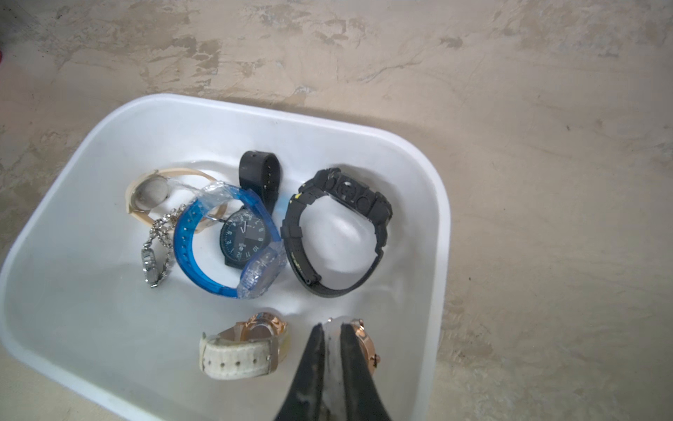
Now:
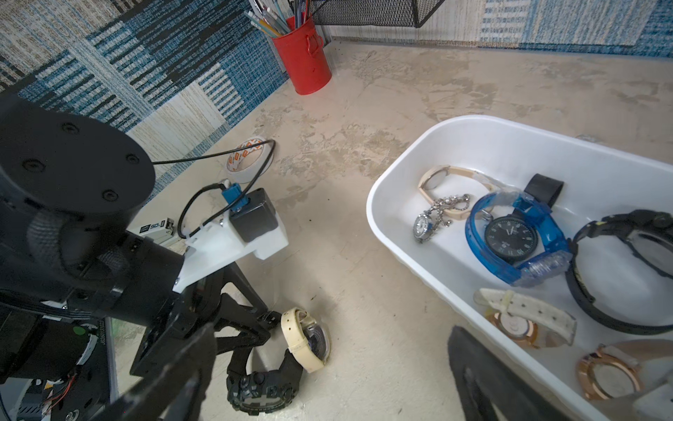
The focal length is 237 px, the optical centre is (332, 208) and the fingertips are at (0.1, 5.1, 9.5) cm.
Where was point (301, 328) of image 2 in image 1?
out of view
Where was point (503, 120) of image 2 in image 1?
[183, 97]
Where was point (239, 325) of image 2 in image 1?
out of view
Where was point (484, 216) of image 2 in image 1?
[212, 222]
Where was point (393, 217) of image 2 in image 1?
[116, 265]
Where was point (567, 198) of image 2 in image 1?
[287, 167]
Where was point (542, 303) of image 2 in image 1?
[225, 350]
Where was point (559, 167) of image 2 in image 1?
[260, 138]
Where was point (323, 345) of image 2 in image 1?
out of view
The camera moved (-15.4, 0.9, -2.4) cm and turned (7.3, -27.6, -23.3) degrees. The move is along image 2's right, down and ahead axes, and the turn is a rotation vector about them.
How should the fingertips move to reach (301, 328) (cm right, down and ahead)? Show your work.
Match in image 1: out of view, so can't triangulate
Depth ~ 21.6 cm
Right of the camera ~ -2.8 cm
Down from the camera ~ 10.2 cm
From the fingertips = (right, down, depth) - fingertips = (-2.8, 10.2, 21.6) - (0.1, 5.1, 9.5) = (-2.9, 5.1, 12.1) cm
Is that point where the fingertips would close? no
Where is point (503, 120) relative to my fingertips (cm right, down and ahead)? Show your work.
Match in image 1: (183, 97)
Lens distortion: small
Without the rotation = (183, 97) rotated by (-7.3, 27.6, 23.3) degrees = (353, 122)
Disparity in x = 353 - 503 = -150 px
Pixels from centre = 353 - 332 = 21 px
Depth = (focal length * move right - pixels from centre * move ahead) / disparity = (237 * (-15.4) - 21 * (-2.4)) / (-150) = (-3649.8 - (-50.4)) / (-150) = -3599.4 / (-150) = 24.0 cm
Right of the camera ~ 17.4 cm
Down from the camera ~ -8.3 cm
From the fingertips = (right, down, depth) - fingertips = (17.4, -8.3, 24.0) - (0.1, 5.1, 9.5) = (17.3, -13.4, 14.5) cm
Is that point where the fingertips would close? no
